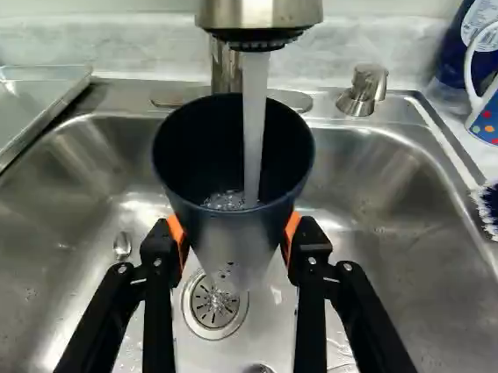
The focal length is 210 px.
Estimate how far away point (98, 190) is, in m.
0.401
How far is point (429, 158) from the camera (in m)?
0.256
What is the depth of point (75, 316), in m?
0.329
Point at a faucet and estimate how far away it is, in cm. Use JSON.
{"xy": [358, 100], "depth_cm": 30.4}
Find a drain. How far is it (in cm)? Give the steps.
Pixel: (213, 312)
Opposite edges: (182, 294), (241, 323)
Apparent size = √((241 − 182)² + (323 − 294)²) = 66 px
True size ≈ 10.7 cm
Depth = focal length × true size / apparent size = 210 × 10.7 / 66 = 34.0 cm
